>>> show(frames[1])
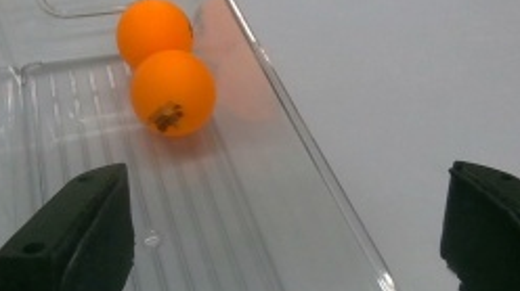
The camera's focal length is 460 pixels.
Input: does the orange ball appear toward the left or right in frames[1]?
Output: Left.
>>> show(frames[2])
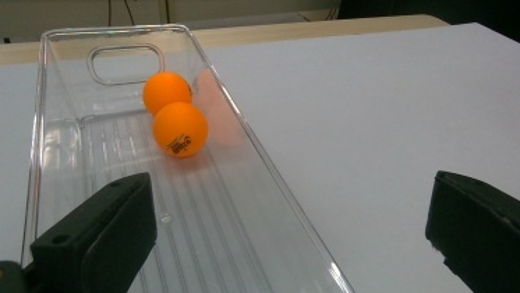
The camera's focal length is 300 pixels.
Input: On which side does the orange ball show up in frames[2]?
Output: Left.
